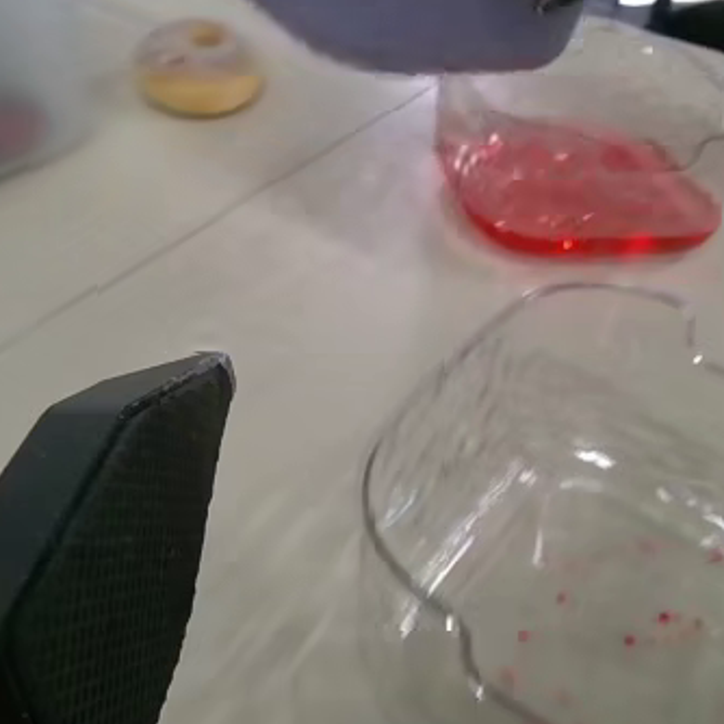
1. Planning a pinch grasp on the small donut: how wide is it?
A: 0.07 m
B: 0.12 m
A: 0.07 m
